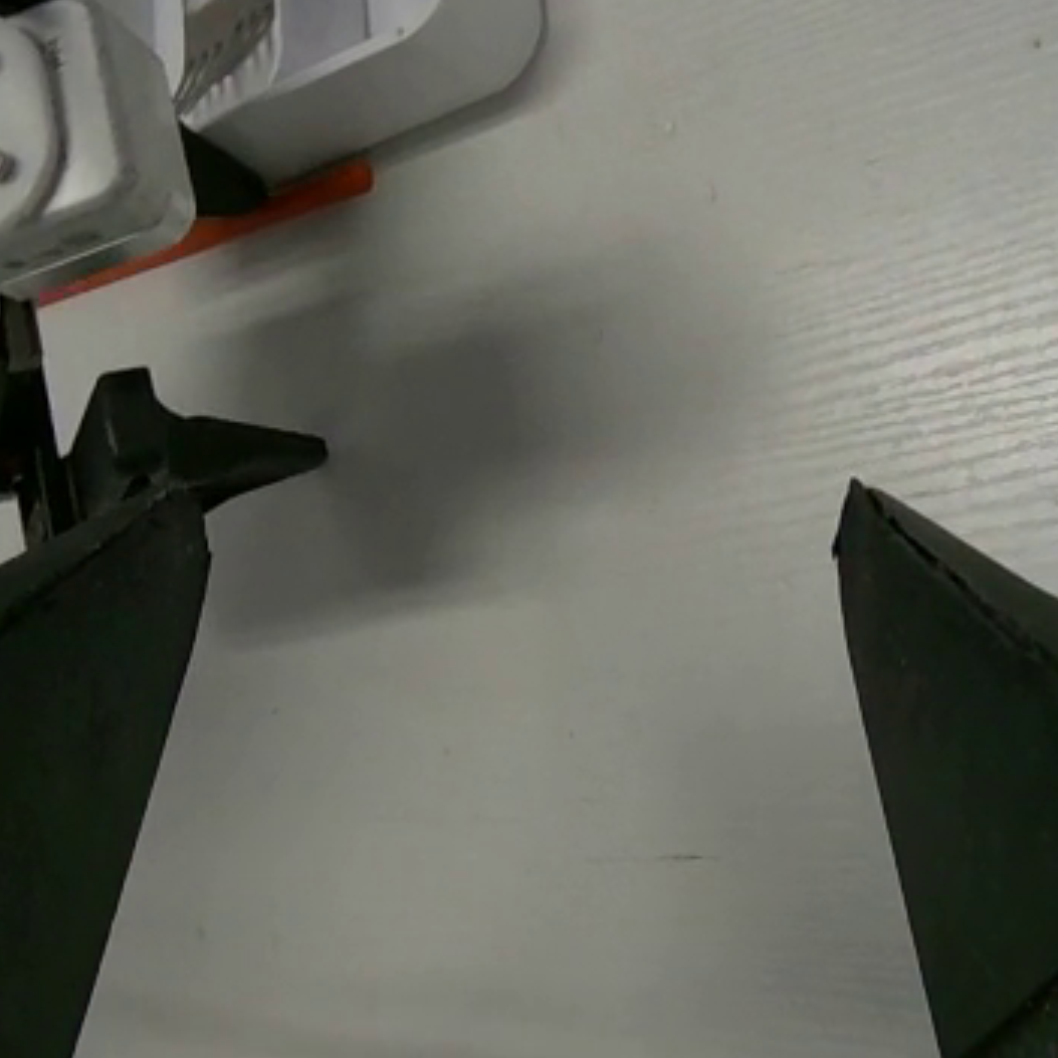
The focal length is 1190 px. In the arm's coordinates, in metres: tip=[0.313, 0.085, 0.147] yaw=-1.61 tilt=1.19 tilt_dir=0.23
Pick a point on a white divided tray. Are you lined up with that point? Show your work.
White divided tray: at (366, 61)
Going straight down, the gripper lands at: (884, 573)
Gap right in the image ≈ -0.113 m
Gap up in the image ≈ 0.133 m
Image right, in the arm's axes = (cos(yaw), sin(yaw)) = (cos(-1.61), sin(-1.61)) = (-0.039, -0.999)
Image up, in the arm's axes = (-sin(yaw), cos(yaw)) = (0.999, -0.039)
Move = gap right · image right + gap up · image up = -0.113 · (-0.039, -0.999) + 0.133 · (0.999, -0.039) = (0.137, 0.108) m
Target = tip + move = (0.313, 0.085) + (0.137, 0.108) = (0.450, 0.193) m
Distance to move = √(0.137² + 0.108²) = 0.174 m
Lined up (within 0.02 m)? 0.174 ≥ 0.02, so no
